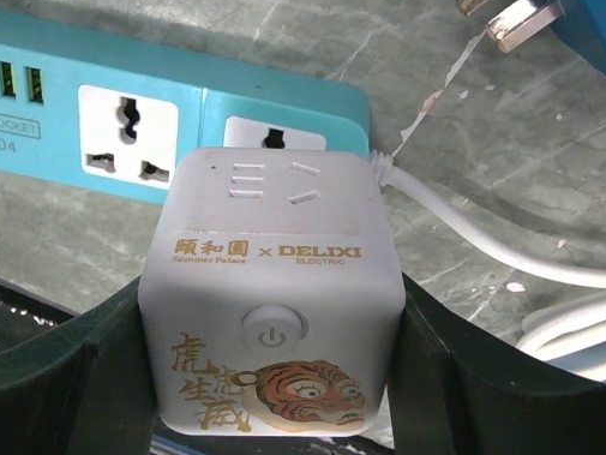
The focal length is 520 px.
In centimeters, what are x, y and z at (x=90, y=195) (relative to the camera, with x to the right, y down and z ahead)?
(-9.4, -1.4, 22.9)

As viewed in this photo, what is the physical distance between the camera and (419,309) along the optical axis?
10.7 cm

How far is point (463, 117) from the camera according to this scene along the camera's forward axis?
19.4 cm

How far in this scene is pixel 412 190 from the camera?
20.3 cm

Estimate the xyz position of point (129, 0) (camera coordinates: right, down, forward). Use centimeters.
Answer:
(-6.2, -8.0, 18.1)

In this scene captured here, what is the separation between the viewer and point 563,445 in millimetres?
51

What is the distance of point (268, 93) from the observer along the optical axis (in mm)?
171

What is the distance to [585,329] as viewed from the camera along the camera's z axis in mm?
208

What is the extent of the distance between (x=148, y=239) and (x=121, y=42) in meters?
0.092

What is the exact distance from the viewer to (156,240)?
4.42 inches

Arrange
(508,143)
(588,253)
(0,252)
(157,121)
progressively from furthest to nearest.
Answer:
(0,252), (588,253), (508,143), (157,121)

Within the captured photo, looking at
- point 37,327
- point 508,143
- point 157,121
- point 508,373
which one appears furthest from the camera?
point 37,327

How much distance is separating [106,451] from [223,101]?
11.1cm

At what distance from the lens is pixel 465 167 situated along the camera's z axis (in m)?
0.206

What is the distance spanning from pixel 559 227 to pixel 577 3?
4.73 inches

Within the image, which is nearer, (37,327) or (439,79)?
(439,79)

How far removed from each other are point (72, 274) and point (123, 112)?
0.116 m

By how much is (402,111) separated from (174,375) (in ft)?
0.420

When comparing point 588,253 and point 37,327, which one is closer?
point 588,253

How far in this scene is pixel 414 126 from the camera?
19.8 centimetres

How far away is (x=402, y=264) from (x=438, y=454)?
157 millimetres

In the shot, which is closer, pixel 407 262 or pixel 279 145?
pixel 279 145

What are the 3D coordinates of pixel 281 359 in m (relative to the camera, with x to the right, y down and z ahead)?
(-0.005, 0.029, 0.114)
